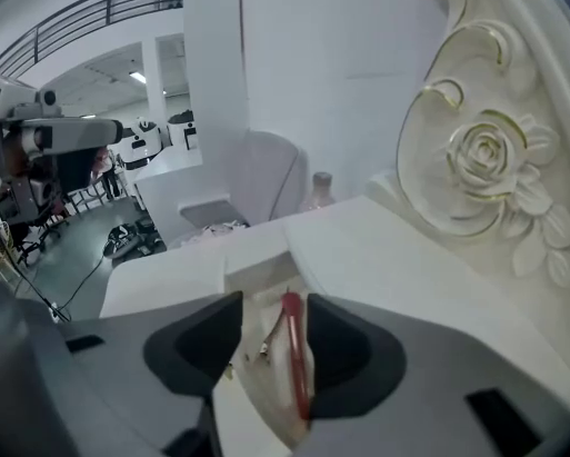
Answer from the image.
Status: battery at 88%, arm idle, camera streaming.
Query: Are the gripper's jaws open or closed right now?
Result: Open, at least partly
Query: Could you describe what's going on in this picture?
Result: A gripper is reaching over a white piece of furniture with a small compartment that has a slim red item in or above it. A carved rose decorates the white frame on the right. Behind it is a bright indoor space with white walls, a railing up high and some equipment on the left.
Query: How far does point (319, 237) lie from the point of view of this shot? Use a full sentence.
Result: The depth of point (319, 237) is 15.8 centimeters.
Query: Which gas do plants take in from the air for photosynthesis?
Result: Carbon dioxide
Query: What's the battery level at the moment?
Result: 88%
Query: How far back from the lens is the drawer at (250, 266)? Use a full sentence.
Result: The z-distance from the camera to the drawer at (250, 266) is 15.9 centimeters.
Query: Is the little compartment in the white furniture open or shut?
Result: It is open, so you can see inside it.
